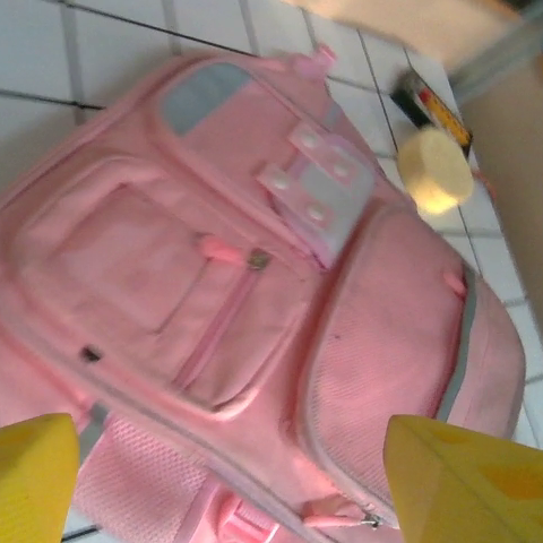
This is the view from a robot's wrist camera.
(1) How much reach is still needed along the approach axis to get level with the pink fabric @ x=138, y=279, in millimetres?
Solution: 152 millimetres in the pointing direction.
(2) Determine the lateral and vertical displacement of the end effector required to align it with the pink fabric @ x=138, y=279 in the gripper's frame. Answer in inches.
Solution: You'd move 1.9 inches left and 1.6 inches down.
